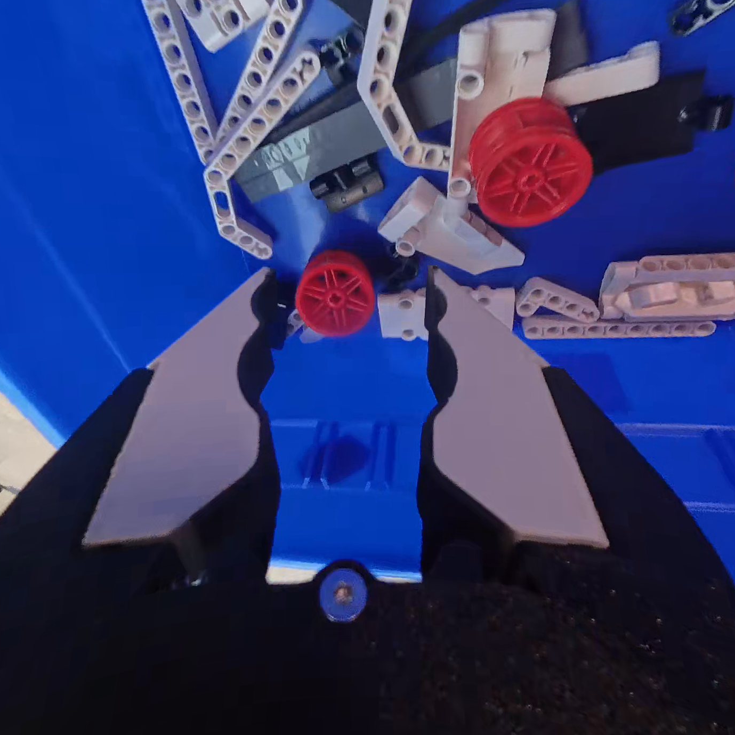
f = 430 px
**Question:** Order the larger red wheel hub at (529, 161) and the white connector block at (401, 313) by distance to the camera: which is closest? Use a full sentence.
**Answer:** The larger red wheel hub at (529, 161) and the white connector block at (401, 313) differ in depth, and the closer of them is the larger red wheel hub.

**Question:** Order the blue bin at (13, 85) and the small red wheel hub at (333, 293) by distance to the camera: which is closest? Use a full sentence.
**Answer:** The blue bin at (13, 85) and the small red wheel hub at (333, 293) differ in depth, and the closer of them is the blue bin.

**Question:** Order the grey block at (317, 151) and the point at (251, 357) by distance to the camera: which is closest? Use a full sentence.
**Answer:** The grey block at (317, 151) and the point at (251, 357) differ in depth, and the closer of them is the point at (251, 357).

